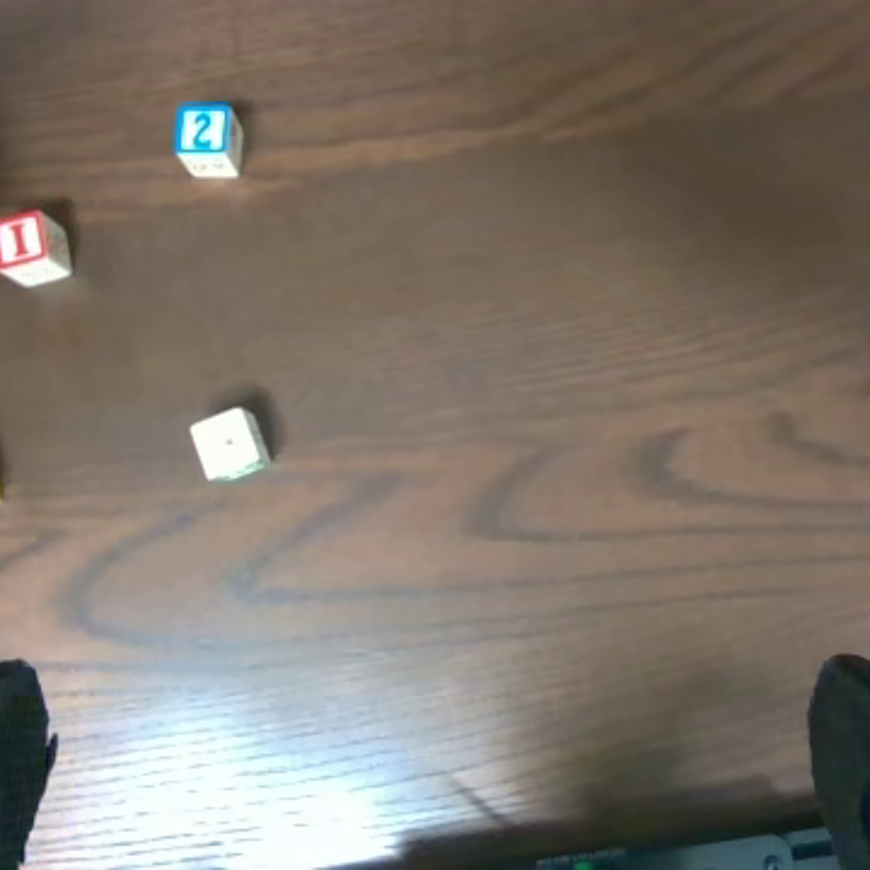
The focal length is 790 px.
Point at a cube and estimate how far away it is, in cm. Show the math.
Position in the image: (27, 238)
Edges: (21, 213), (39, 283)
Span in pixels = √((39 - 21)² + (283 - 213)²) = 72 px
Real span ≈ 3.9 cm
Depth = focal length × real span / span in pixels = 790 × 3.9 / 72 = 42.8 cm
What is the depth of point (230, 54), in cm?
47.7
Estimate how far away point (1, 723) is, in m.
0.087
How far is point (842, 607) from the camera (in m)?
0.417
